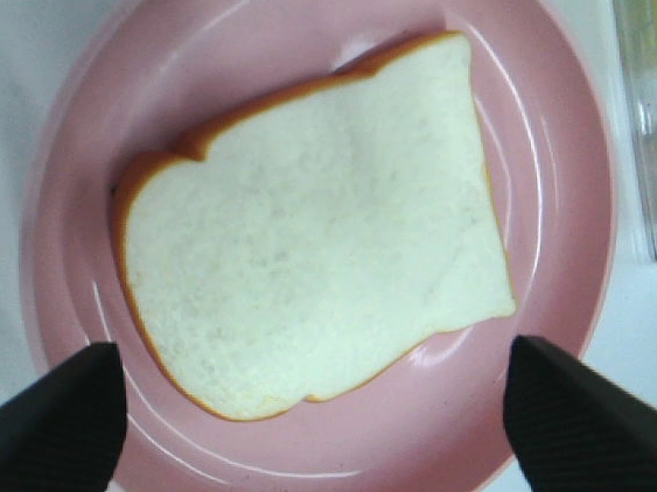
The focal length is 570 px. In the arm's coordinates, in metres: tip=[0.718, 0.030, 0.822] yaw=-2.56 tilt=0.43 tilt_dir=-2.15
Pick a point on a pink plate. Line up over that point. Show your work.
Pink plate: pixel (379, 458)
Where the gripper would land: (229, 293)
Error right in the picture ~ 0.067 m
Error up in the picture ~ -0.082 m
Picture right, in the arm's axes = (cos(yaw), sin(yaw)) = (cos(-2.56), sin(-2.56)) = (-0.836, -0.549)
Picture up, in the arm's axes = (-sin(yaw), cos(yaw)) = (0.549, -0.836)
Move = error right * picture right + error up * picture up = 0.067 * (-0.836, -0.549) + (-0.082) * (0.549, -0.836) = (-0.101, 0.032) m
Goal = tip + move = (0.718, 0.030) + (-0.101, 0.032) = (0.617, 0.062) m
Distance to move = sqrt((-0.101)**2 + 0.032**2) = 0.106 m
Lined up before the move (within 0.02 m)? 0.106 >= 0.02, so no
